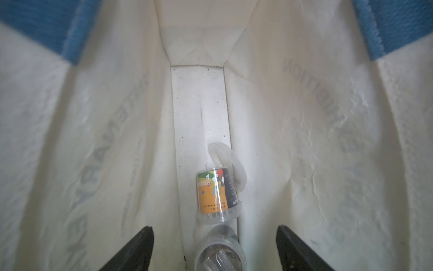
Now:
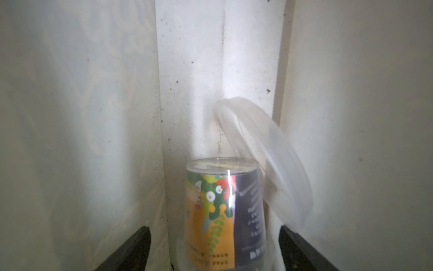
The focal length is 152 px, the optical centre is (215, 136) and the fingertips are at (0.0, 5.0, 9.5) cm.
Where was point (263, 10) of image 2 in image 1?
[216, 105]
